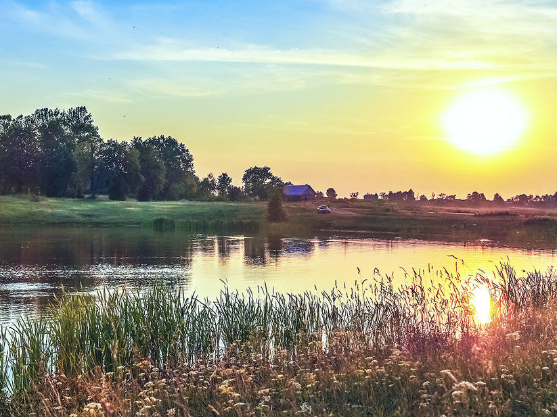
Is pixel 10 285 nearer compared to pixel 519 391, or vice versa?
pixel 519 391

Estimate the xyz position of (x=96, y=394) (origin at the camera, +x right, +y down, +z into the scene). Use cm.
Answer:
(-294, 301, 999)

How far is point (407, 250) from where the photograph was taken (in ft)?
183

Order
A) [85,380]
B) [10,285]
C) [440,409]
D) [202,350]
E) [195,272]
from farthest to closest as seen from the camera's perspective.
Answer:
[195,272] > [10,285] > [202,350] > [85,380] > [440,409]

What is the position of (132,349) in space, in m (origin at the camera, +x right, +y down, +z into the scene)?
(-2.99, 2.91, 12.71)

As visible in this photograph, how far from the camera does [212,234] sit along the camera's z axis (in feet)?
254

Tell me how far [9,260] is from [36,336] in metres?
32.3

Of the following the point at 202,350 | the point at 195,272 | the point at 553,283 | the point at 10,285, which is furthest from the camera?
the point at 195,272

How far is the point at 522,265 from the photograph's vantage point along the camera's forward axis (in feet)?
140

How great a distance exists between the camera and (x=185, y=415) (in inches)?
325

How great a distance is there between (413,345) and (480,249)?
47.5m

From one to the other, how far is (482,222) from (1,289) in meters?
62.9

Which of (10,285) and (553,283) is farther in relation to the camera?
(10,285)

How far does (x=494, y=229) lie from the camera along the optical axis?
242 ft

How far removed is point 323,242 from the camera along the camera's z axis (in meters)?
65.0

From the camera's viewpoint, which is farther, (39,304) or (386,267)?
(386,267)

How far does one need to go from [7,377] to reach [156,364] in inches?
120

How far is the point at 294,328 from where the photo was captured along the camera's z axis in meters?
16.1

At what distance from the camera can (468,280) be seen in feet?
51.6

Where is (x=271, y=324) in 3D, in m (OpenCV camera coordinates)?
(-0.18, 3.05, 16.21)

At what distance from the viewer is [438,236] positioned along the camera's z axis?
7404cm

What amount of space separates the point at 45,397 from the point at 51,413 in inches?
100

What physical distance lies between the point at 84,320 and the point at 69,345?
66 centimetres
